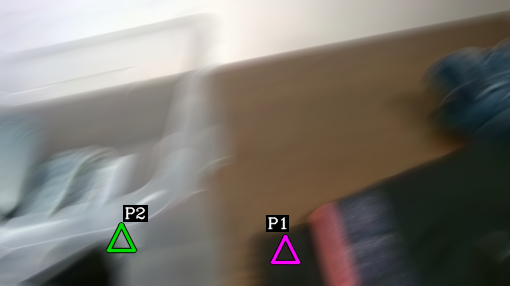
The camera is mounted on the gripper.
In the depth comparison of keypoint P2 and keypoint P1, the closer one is keypoint P2.
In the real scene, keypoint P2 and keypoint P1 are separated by 0.141 m, point to point.
